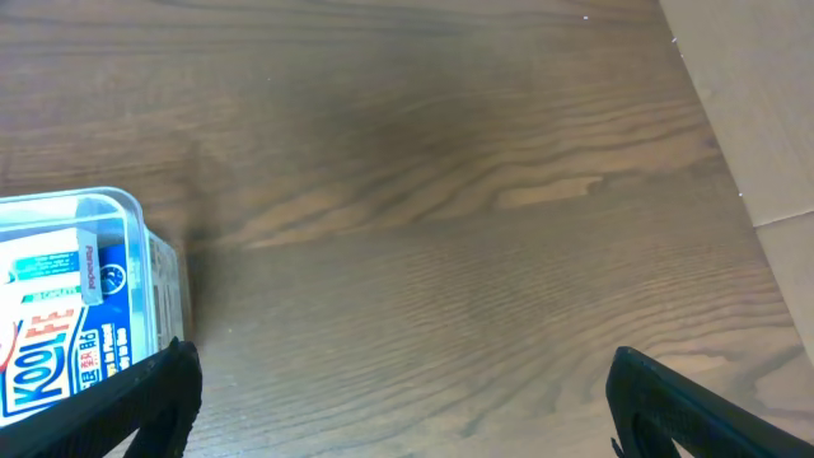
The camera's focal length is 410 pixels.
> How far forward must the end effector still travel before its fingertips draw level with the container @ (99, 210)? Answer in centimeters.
16.8 centimeters
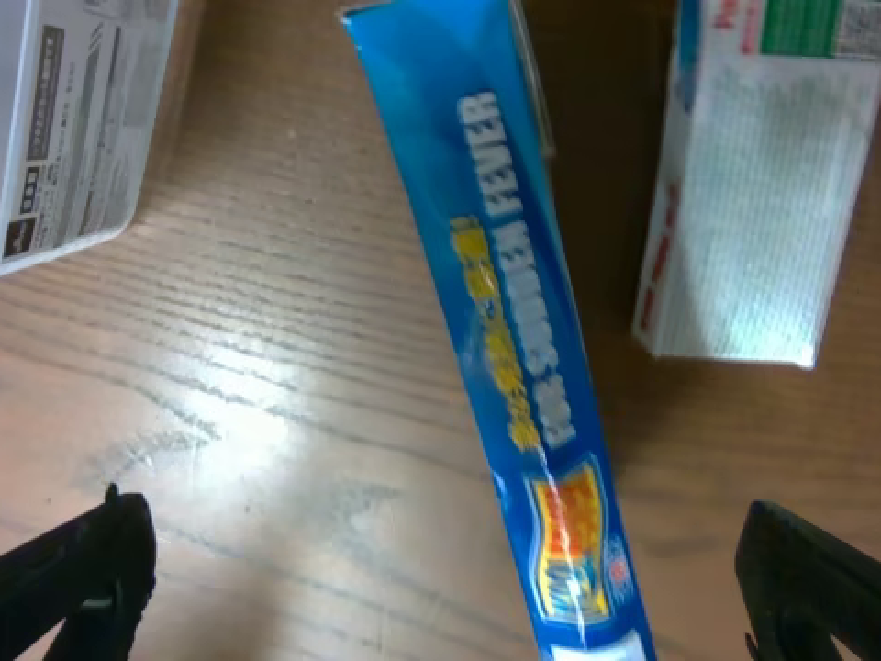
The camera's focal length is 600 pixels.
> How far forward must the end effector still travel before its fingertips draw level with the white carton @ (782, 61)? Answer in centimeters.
9.4 centimeters
